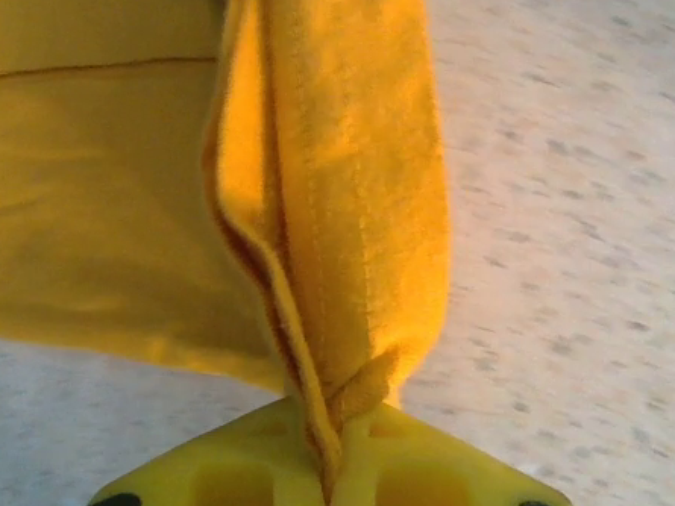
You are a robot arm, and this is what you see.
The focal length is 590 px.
**Which sits further from the lens, the spot at pixel (323,473) or the shirt at (62,206)?**
The shirt at (62,206)

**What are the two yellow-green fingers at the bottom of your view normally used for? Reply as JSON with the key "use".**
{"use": "gripping objects"}

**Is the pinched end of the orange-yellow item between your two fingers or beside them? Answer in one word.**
Between

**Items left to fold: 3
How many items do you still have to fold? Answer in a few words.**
3 items

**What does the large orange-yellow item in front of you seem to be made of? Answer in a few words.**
Soft woven or knitted fabric

